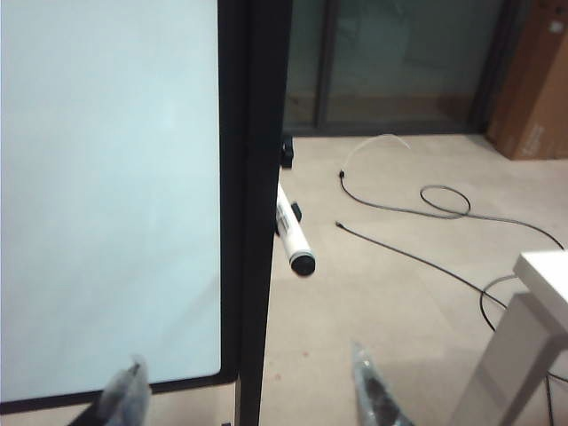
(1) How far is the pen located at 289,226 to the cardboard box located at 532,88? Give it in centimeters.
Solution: 243.9 centimeters
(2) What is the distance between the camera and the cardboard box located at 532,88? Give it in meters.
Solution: 2.201 meters
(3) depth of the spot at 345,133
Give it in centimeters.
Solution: 245.1 centimeters
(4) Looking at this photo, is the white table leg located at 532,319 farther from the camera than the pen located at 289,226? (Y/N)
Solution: Y
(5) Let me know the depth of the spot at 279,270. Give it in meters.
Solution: 1.457 meters
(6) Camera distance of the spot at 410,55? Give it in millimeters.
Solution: 2275 millimeters
